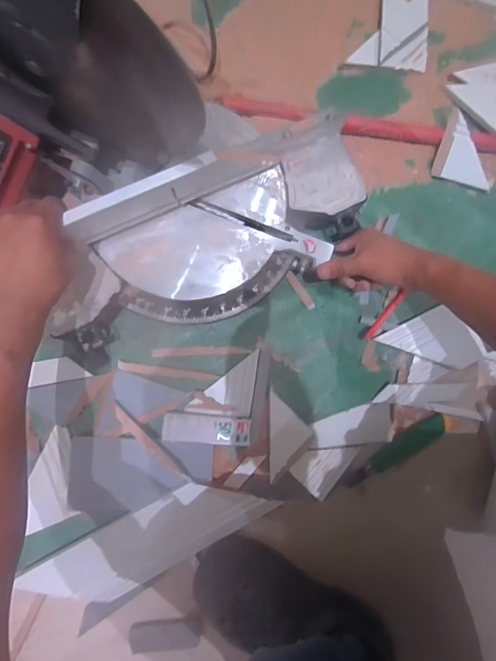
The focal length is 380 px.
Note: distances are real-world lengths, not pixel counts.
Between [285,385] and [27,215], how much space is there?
1.268 ft

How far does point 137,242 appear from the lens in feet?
1.610

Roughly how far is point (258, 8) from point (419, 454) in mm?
737

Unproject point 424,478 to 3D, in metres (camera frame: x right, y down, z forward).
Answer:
(0.275, 0.230, 0.592)

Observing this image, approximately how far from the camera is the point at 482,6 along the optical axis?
1.934 feet

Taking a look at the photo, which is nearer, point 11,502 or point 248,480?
point 11,502

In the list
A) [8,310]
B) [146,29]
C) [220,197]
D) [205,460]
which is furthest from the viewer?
[205,460]

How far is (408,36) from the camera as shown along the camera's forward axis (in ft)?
1.864

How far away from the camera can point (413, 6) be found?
1.897ft

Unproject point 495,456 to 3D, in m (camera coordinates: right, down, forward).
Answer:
(0.377, 0.191, 0.577)

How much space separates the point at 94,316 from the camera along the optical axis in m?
0.487

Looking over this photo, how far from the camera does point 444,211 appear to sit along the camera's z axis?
0.594 meters

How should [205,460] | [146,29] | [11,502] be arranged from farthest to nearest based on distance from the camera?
1. [205,460]
2. [11,502]
3. [146,29]

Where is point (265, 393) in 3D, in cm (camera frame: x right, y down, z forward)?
(2.6, 9.3, 56.8)

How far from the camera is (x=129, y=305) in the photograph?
20.25 inches

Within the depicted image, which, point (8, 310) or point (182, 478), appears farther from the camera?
point (182, 478)

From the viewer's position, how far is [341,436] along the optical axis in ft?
1.864

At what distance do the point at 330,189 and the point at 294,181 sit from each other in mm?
50

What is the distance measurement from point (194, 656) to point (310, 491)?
284mm

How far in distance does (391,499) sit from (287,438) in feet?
0.658

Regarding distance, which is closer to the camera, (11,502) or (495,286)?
(11,502)

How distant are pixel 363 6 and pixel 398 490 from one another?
29.89 inches

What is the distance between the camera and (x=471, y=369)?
0.598 m
